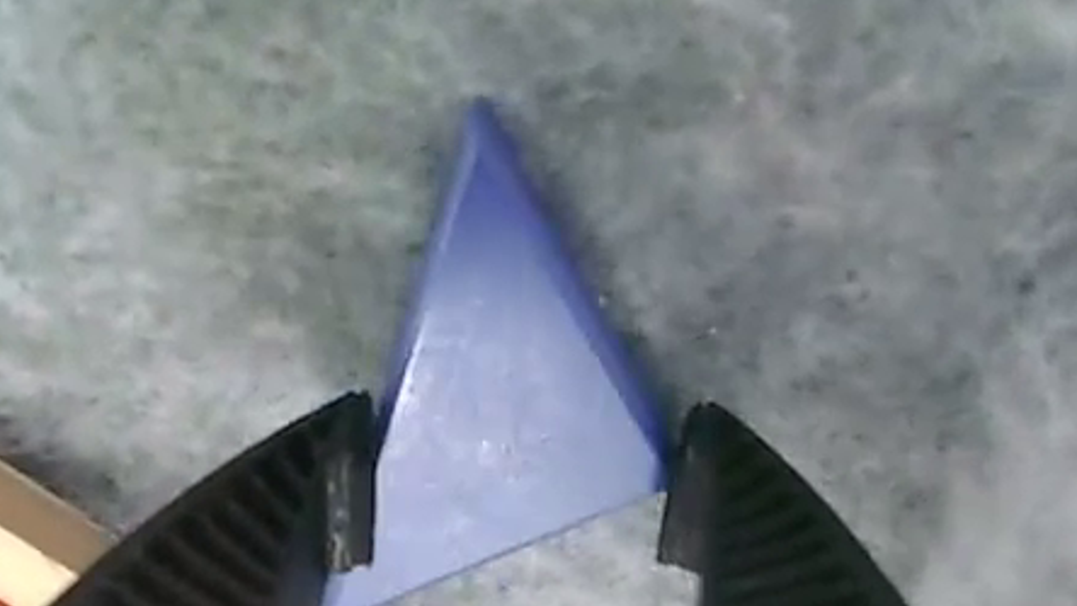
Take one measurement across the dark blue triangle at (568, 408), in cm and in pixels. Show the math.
Real span ≈ 3.0 cm
Opposite edges: (396, 360), (664, 436)
Apparent span = √((664 − 396)² + (436 − 360)²) = 279 px
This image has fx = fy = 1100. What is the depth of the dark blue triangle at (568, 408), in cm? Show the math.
Distance = focal length × real span / apparent span = 1100 × 3.0 / 279 = 11.8 cm
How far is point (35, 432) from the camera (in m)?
0.13
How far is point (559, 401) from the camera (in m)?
0.12
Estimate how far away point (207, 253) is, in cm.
12.0
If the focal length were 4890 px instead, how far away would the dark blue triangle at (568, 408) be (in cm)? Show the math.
Distance = focal length × real span / apparent span = 4890 × 3.0 / 279 = 52.6 cm
